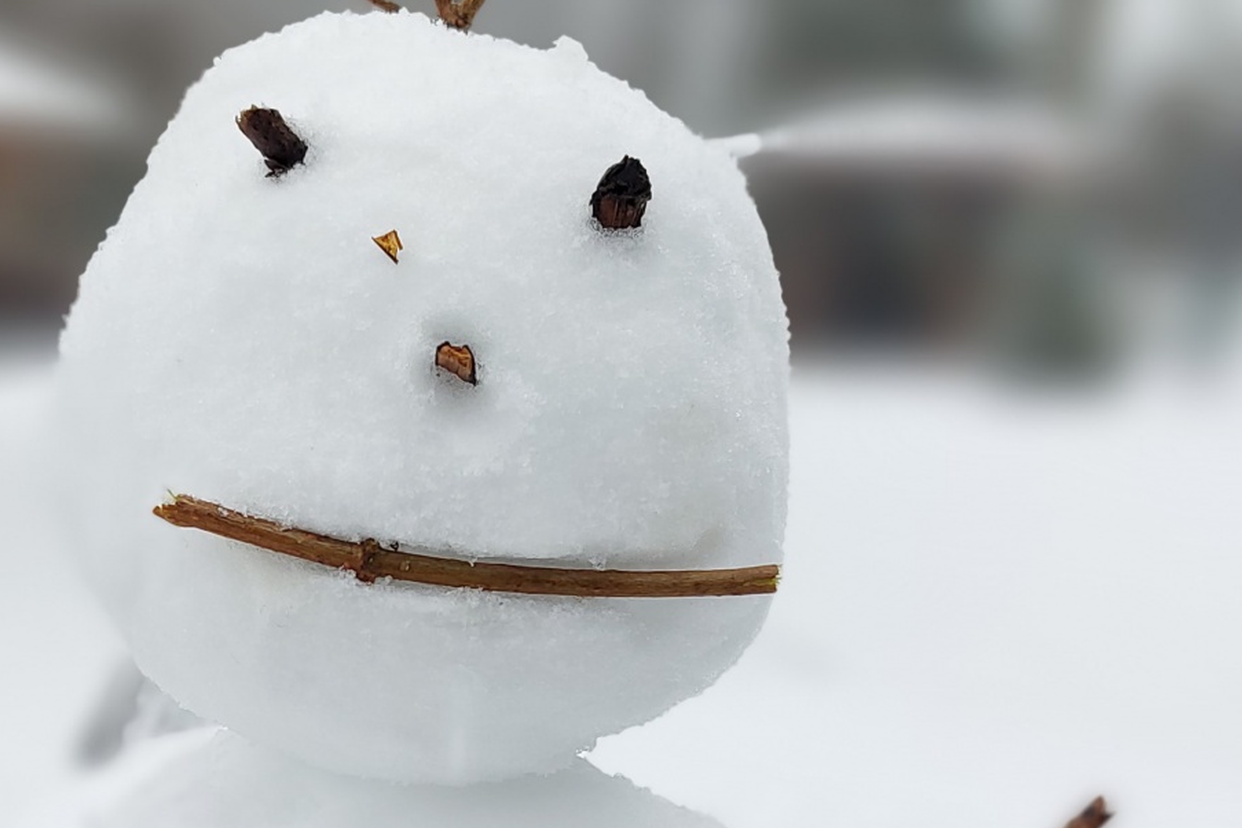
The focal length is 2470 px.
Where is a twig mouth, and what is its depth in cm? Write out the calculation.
Location: (461, 567)
Edges: (154, 513), (766, 594)
Apparent size = √((766 − 154)² + (594 − 513)²) = 617 px
Actual size ≈ 16.9 cm
Distance = focal length × actual size / apparent size = 2470 × 16.9 / 617 = 67.7 cm
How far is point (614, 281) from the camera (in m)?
0.69
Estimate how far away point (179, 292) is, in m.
0.69
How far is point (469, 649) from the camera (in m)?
0.69
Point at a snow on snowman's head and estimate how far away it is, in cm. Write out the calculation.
Location: (400, 427)
Edges: (395, 13), (460, 780)
Apparent size = √((460 − 395)² + (780 − 13)²) = 770 px
Actual size ≈ 21.5 cm
Distance = focal length × actual size / apparent size = 2470 × 21.5 / 770 = 69.0 cm
